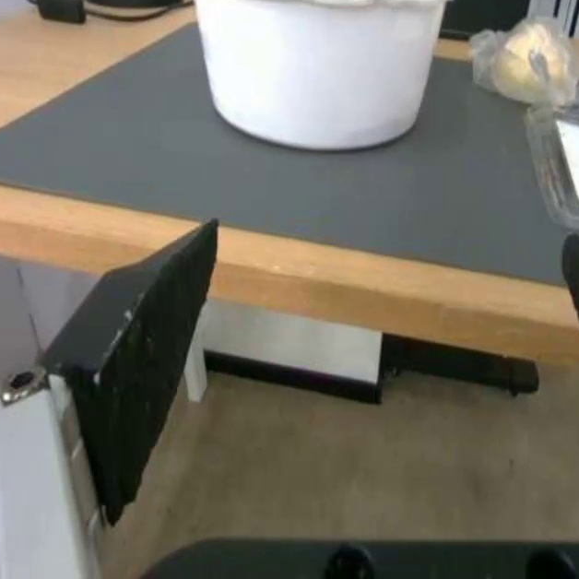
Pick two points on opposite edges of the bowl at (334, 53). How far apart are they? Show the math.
True span ≈ 17.7 cm
Opposite edges: (204, 51), (431, 56)
Span in pixels = sqrt((431 - 204)^2 + (56 - 51)^2) = 227 px
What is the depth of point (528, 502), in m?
1.06
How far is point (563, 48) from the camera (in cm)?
47.1
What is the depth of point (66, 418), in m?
0.07
